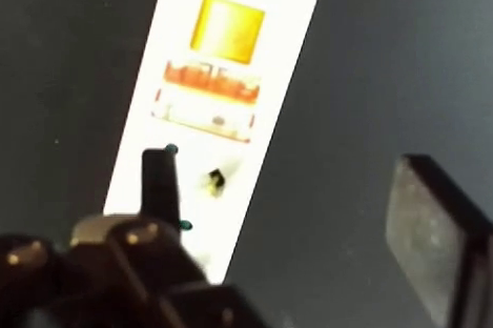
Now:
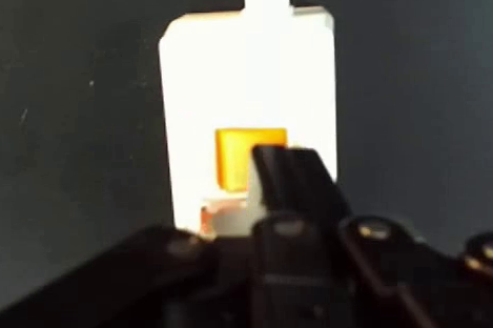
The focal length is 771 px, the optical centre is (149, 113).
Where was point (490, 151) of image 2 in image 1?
[411, 91]
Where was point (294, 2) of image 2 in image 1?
out of view
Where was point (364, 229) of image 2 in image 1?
on the gripper
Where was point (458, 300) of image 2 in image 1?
on the gripper
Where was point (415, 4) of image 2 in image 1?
out of view
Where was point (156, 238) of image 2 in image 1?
on the gripper
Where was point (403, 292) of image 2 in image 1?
on the gripper
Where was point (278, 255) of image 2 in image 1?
on the gripper
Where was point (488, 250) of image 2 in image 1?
on the gripper
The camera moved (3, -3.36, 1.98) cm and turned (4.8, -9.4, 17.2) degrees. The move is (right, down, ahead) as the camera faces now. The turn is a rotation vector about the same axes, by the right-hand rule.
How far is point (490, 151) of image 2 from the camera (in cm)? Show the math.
Match in image 1: (411, 91)
Lens distortion: small
Corrected for the turn = (411, 91) rotated by (-4.8, 9.4, -17.2) degrees = (549, 54)
Shift in y = 54 − 151 = -97 px
Pixels from centre = 54 − 113 = -59 px
Depth = (focal length × move down − pixels from centre × move ahead) / shift = (771 × (-3.36) − (-59) × 1.98) / (-97) = (-2590.56 − (-116.82)) / (-97) = -2473.74 / (-97) = 25.5 cm
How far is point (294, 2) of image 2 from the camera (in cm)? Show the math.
Match in image 1: out of view, so can't triangulate
Estimated depth ≈ 25.0 cm
